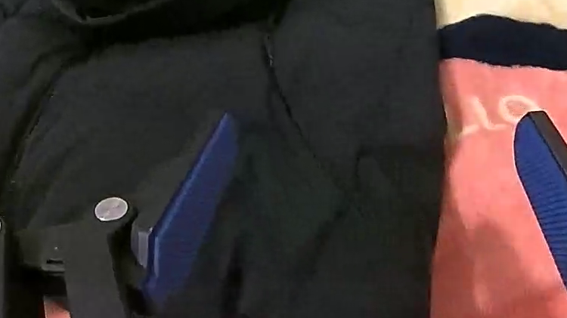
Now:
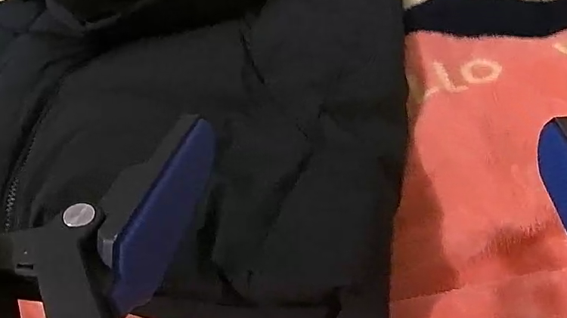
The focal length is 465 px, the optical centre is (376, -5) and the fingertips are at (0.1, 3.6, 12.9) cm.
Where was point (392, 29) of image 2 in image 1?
[426, 53]
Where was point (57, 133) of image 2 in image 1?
[51, 145]
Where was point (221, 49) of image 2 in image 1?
[239, 59]
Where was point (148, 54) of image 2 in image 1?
[157, 62]
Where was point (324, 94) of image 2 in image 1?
[354, 119]
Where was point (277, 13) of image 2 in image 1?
[300, 23]
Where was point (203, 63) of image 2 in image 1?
[221, 79]
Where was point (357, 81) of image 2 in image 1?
[389, 110]
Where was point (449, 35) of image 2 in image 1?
[484, 65]
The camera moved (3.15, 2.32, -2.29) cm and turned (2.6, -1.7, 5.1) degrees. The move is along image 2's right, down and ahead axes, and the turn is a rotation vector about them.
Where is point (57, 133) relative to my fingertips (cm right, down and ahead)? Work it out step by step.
In image 1: (51, 145)
Lens distortion: too large to triangulate
Depth: about 21.0 cm
Right of the camera: about -18.0 cm
Down from the camera: about 7.8 cm
Offset = (right, down, depth) - fingertips = (-18.0, 7.8, 21.0) - (0.1, 3.6, 12.9) = (-18.1, 4.2, 8.1) cm
Would the fingertips close on that exact spot? no
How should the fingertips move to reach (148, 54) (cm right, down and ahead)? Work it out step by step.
In image 1: (157, 62)
Lens distortion: large, but it mostly cancels out here
Corrected for the turn = (157, 62) rotated by (-2.6, 1.7, -5.1) degrees = (180, 101)
Disparity in y = 101 - 54 = 47 px
Pixels from centre = 101 - (-5) = 106 px
Depth = (focal length * move down - pixels from centre * move ahead) / disparity = (465 * 2.32 - 106 * (-2.29)) / 47 = (1078.8 - (-242.74)) / 47 = 1321.54 / 47 = 28.1 cm
Right of the camera: about -15.1 cm
Down from the camera: about 3.9 cm
Offset = (right, down, depth) - fingertips = (-15.1, 3.9, 28.1) - (0.1, 3.6, 12.9) = (-15.2, 0.3, 15.2) cm
Would the fingertips close on that exact spot? no
